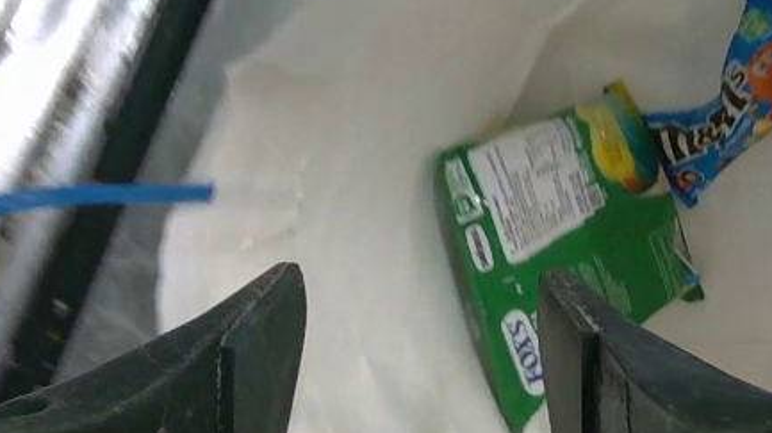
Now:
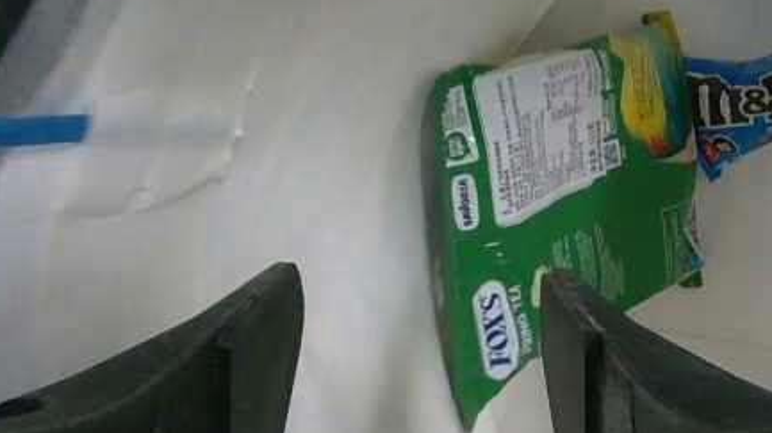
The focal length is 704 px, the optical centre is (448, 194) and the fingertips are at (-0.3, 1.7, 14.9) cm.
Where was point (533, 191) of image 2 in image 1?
[533, 232]
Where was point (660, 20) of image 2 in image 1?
[616, 88]
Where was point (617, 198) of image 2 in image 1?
[608, 231]
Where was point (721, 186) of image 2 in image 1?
[700, 211]
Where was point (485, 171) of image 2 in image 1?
[491, 221]
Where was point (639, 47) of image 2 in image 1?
[599, 110]
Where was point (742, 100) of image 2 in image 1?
[696, 136]
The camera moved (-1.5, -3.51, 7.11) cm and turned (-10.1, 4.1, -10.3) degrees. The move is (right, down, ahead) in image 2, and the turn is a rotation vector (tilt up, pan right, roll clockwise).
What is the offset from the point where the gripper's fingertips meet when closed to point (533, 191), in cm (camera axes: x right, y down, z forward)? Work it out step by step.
In image 1: (533, 232)
Lens distortion: small
Without the rotation = (533, 232) rotated by (10.1, -4.1, 10.3) degrees = (486, 118)
Shift in y = 118 - 191 = -73 px
Pixels from centre = 118 - 194 = -76 px
Depth = (focal length * move down - pixels from centre * move ahead) / shift = (704 * (-3.51) - (-76) * 7.11) / (-73) = (-2471.04 - (-540.36)) / (-73) = -1930.68 / (-73) = 26.4 cm
Right of the camera = (x - centre x) * depth / focal length = (533 - 448) * 26.4 / 704 = 3.2 cm
Down from the camera = (y - centre y) * depth / focal length = (191 - 194) * 26.4 / 704 = -0.1 cm
From the fingertips = (right, down, depth) - fingertips = (3.2, -0.1, 26.4) - (-0.3, 1.7, 14.9) = (3.5, -1.8, 11.5) cm
Between the fingers? no
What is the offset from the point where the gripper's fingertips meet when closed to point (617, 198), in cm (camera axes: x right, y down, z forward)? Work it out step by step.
In image 1: (608, 231)
Lens distortion: small
Without the rotation = (608, 231) rotated by (10.1, -4.1, 10.3) degrees = (558, 131)
Shift in y = 131 - 198 = -67 px
Pixels from centre = 131 - 194 = -63 px
Depth = (focal length * move down - pixels from centre * move ahead) / shift = (704 * (-3.51) - (-63) * 7.11) / (-67) = (-2471.04 - (-447.93)) / (-67) = -2023.11 / (-67) = 30.2 cm
Right of the camera = (x - centre x) * depth / focal length = (617 - 448) * 30.2 / 704 = 7.2 cm
Down from the camera = (y - centre y) * depth / focal length = (198 - 194) * 30.2 / 704 = 0.2 cm
From the fingertips = (right, down, depth) - fingertips = (7.2, 0.2, 30.2) - (-0.3, 1.7, 14.9) = (7.5, -1.5, 15.3) cm
Between the fingers? no
